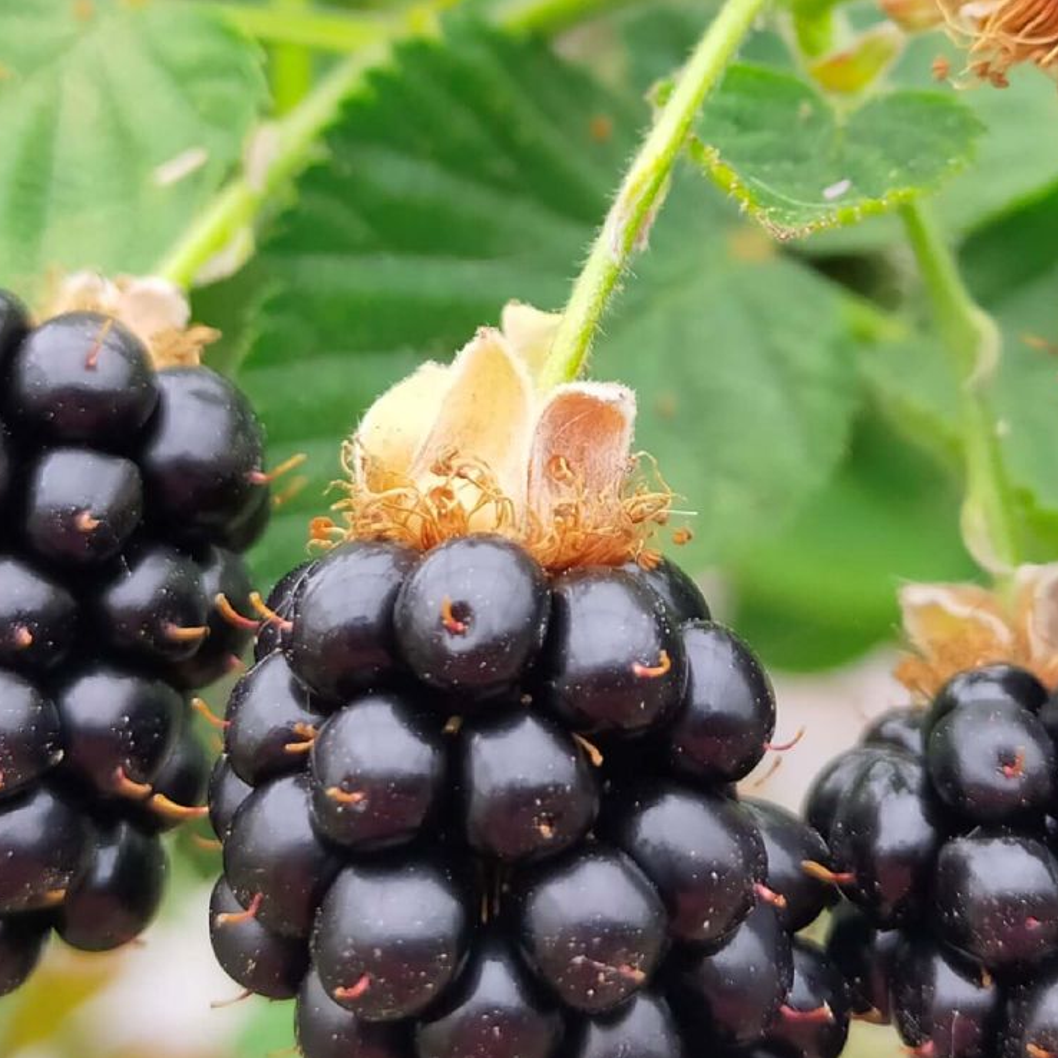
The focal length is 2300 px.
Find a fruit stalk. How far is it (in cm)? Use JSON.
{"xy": [673, 145], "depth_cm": 7.6}
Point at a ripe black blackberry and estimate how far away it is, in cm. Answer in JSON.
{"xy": [531, 895], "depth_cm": 6.7}
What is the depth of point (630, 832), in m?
0.069
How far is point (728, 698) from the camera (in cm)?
6.9
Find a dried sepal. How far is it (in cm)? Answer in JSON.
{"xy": [502, 459], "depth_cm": 7.4}
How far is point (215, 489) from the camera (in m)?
0.079
